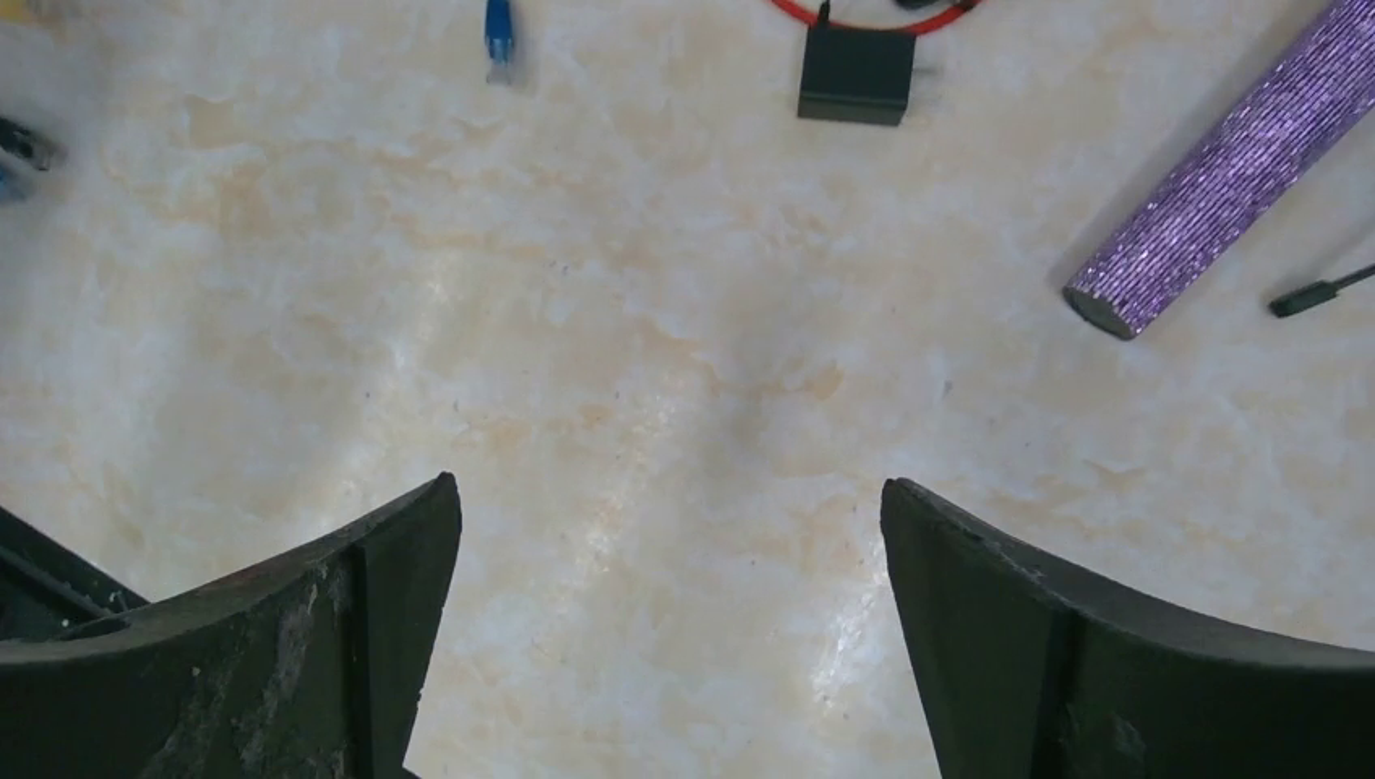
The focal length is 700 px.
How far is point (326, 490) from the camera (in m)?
0.364
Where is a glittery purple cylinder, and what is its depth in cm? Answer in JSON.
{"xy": [1207, 180], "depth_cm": 28.6}
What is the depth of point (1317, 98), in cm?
27.7
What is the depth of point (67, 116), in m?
0.380
